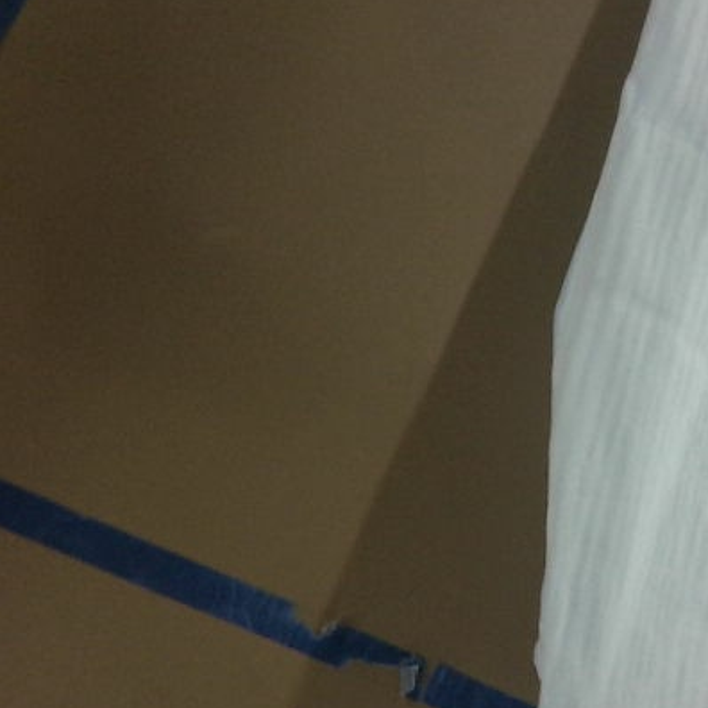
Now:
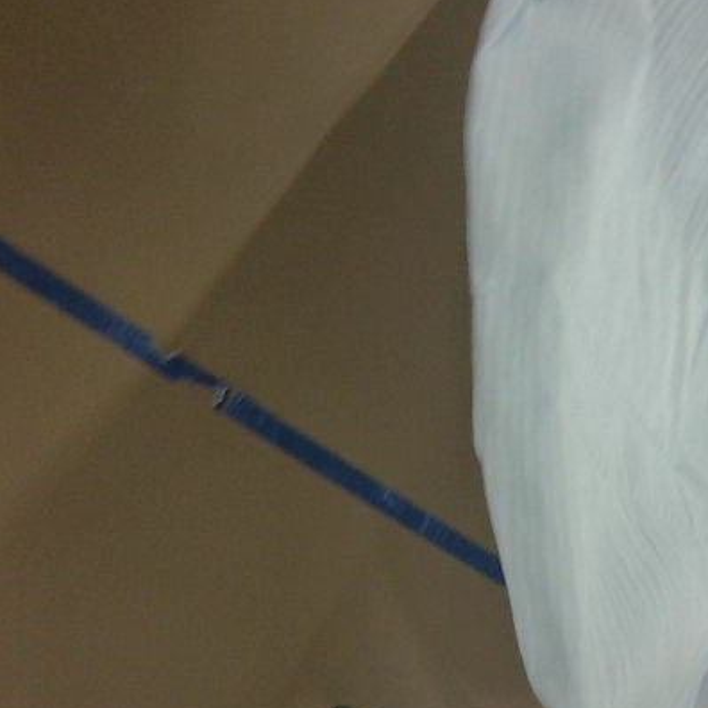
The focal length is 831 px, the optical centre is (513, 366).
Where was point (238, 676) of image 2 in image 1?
out of view
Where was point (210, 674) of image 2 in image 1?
out of view
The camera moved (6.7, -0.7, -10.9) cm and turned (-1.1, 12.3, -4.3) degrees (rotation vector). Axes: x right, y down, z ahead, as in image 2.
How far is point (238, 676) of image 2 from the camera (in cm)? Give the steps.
Same point in image 1: out of view, so can't triangulate
Estimated depth ≈ 33.3 cm
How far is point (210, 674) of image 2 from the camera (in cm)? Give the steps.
Same point in image 1: out of view, so can't triangulate
Estimated depth ≈ 32.9 cm
